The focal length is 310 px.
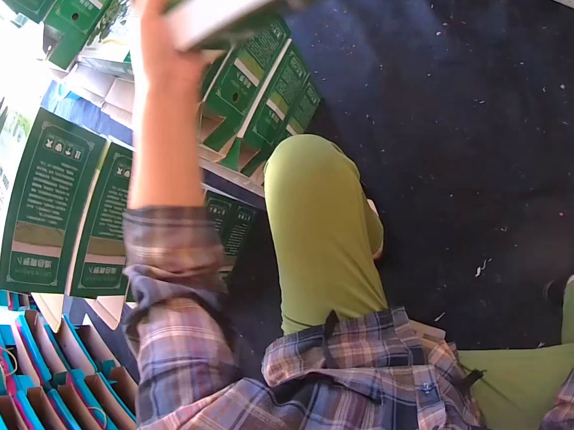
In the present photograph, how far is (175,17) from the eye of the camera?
203mm

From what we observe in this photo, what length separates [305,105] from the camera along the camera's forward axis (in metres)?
0.806

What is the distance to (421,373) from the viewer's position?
0.932ft

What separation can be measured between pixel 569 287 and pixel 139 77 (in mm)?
871

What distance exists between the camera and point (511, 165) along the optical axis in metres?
0.636

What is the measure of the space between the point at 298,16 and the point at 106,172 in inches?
36.46

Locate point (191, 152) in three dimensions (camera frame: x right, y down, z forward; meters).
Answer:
(-0.088, -0.055, 0.267)

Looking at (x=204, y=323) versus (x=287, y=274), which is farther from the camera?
(x=287, y=274)

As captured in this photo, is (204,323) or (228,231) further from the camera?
(228,231)

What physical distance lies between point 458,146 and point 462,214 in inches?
7.16

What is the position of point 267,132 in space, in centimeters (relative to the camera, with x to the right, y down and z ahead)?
(-4.7, -18.7, 68.1)

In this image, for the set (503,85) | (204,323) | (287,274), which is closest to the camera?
(204,323)

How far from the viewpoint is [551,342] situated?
1.734ft

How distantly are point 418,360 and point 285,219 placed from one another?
0.261m

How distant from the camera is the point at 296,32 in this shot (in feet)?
3.163

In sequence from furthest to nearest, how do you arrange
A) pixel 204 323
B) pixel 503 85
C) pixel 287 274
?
pixel 503 85 → pixel 287 274 → pixel 204 323

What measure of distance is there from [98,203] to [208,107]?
263mm

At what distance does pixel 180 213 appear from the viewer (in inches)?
10.50

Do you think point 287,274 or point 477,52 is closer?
point 287,274

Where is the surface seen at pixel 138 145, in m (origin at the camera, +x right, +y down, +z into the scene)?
(-0.136, -0.059, 0.250)

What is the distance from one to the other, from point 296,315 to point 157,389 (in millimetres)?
288

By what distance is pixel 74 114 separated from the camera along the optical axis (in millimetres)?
1543

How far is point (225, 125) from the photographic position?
1.954 feet
